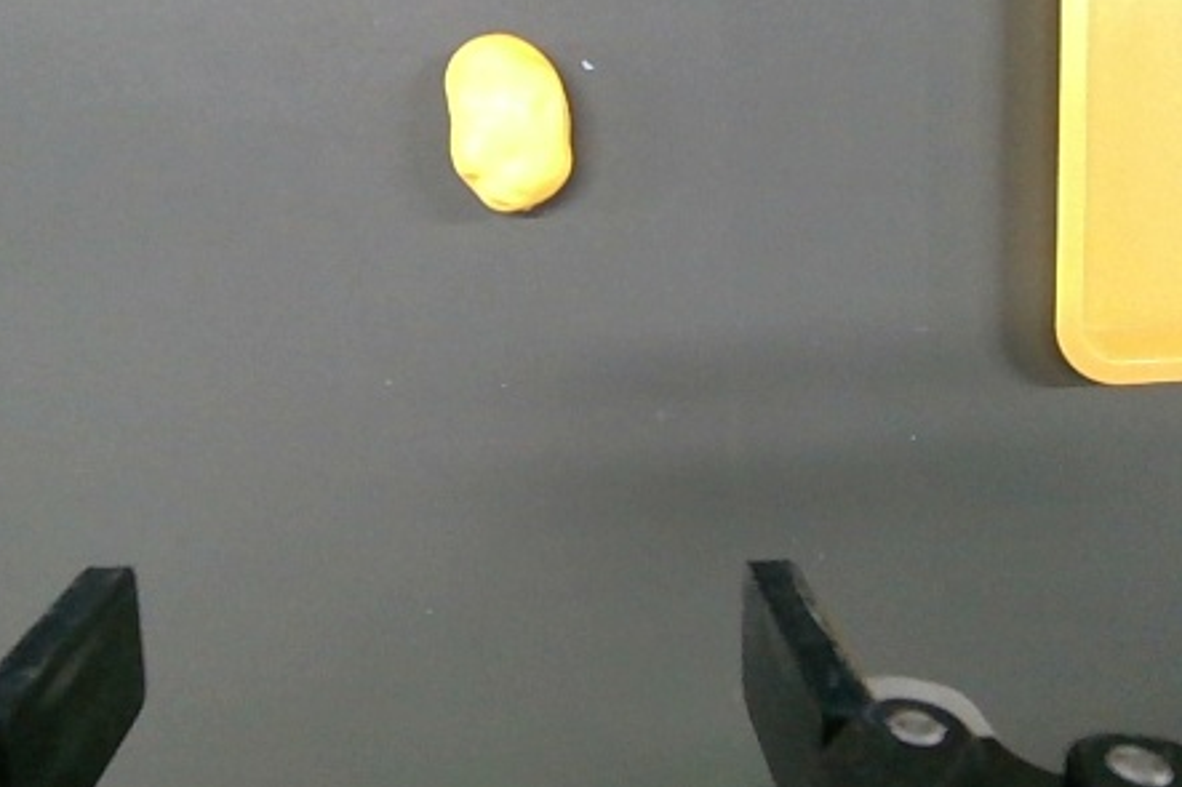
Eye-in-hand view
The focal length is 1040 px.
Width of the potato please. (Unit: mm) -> 64
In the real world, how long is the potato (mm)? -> 96
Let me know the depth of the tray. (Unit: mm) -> 572
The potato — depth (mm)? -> 532
